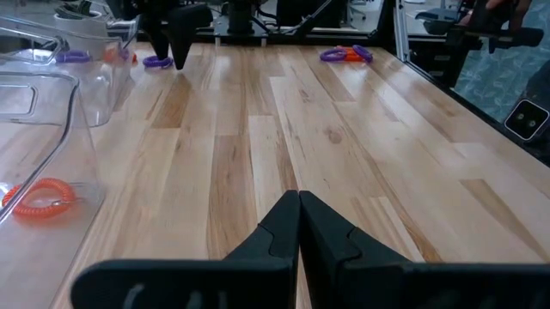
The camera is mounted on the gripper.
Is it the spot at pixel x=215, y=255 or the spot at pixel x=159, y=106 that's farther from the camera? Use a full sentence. Given the spot at pixel x=215, y=255 and the spot at pixel x=159, y=106, the farther one from the lens is the spot at pixel x=159, y=106.
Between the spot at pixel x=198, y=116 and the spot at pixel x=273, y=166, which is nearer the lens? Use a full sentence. Between the spot at pixel x=198, y=116 and the spot at pixel x=273, y=166, the nearer to the camera turns out to be the spot at pixel x=273, y=166.
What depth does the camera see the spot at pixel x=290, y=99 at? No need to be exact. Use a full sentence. In this image, the depth of the spot at pixel x=290, y=99 is roughly 0.44 meters.
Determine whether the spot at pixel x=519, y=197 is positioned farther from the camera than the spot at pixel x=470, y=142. No.
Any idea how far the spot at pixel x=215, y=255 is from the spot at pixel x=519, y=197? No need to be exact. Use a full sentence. The distance separating the spot at pixel x=215, y=255 and the spot at pixel x=519, y=197 is roughly 0.31 meters.
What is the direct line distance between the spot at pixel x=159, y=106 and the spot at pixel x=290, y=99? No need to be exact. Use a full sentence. From the spot at pixel x=159, y=106 to the spot at pixel x=290, y=99 it is 0.20 meters.
